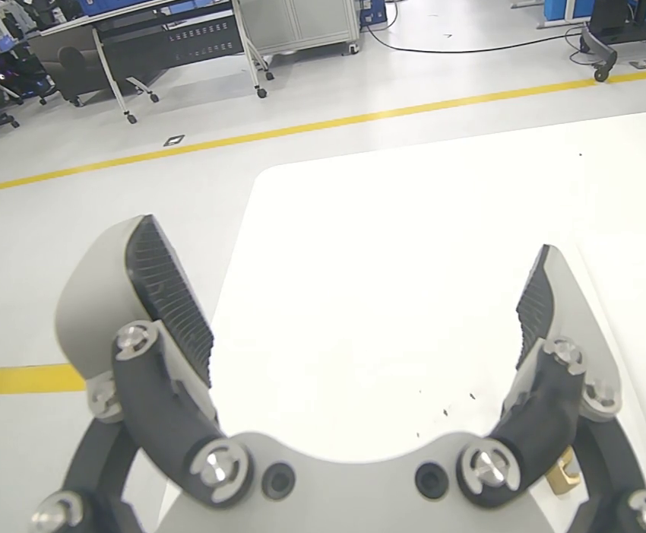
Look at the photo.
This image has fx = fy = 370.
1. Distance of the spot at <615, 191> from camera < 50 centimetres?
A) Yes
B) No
A) Yes
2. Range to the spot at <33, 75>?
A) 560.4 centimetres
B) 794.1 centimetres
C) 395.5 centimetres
C) 395.5 centimetres
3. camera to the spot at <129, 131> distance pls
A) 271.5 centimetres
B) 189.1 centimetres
A) 271.5 centimetres
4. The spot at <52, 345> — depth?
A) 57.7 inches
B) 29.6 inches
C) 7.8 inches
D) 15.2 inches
A) 57.7 inches
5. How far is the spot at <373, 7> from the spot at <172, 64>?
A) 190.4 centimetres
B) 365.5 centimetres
A) 190.4 centimetres
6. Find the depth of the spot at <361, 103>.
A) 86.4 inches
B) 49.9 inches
A) 86.4 inches
